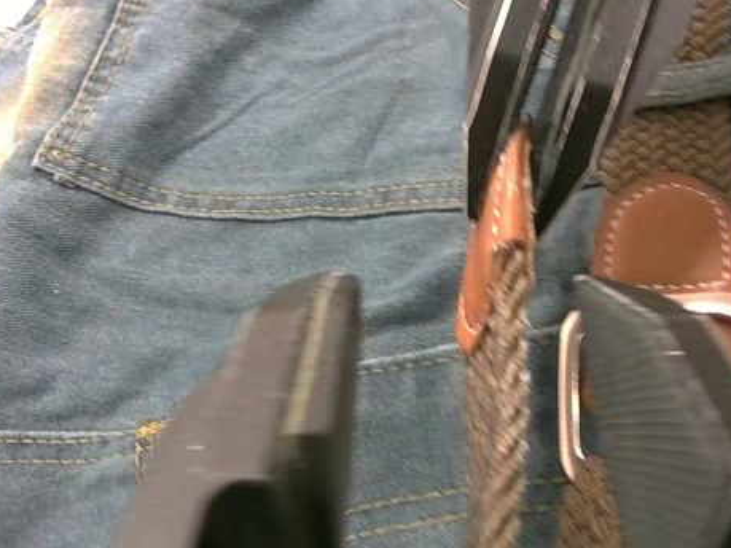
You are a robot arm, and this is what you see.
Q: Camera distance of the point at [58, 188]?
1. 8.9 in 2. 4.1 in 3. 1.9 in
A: 1
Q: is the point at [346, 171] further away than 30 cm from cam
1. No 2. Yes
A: 1
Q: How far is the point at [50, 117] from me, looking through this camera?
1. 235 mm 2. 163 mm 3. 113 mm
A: 1
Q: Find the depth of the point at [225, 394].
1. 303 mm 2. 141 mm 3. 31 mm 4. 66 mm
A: 4
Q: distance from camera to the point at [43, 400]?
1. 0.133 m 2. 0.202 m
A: 2
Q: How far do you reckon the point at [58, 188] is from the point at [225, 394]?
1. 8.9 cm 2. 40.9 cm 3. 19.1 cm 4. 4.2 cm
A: 3
